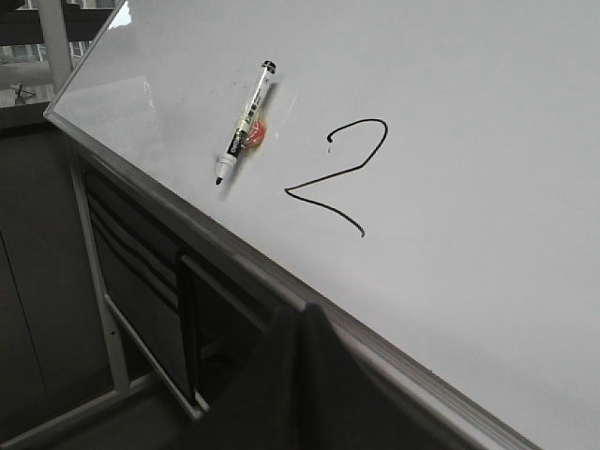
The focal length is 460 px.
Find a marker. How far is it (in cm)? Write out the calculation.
Location: (228, 159)
Opposite edges: (216, 184), (272, 62)
Apparent size = √((272 - 216)² + (184 - 62)²) = 134 px
True size ≈ 13.7 cm
Distance = focal length × true size / apparent size = 460 × 13.7 / 134 = 47.0 cm
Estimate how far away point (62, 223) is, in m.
1.06
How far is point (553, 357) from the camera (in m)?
0.25
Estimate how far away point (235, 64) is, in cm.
55.3
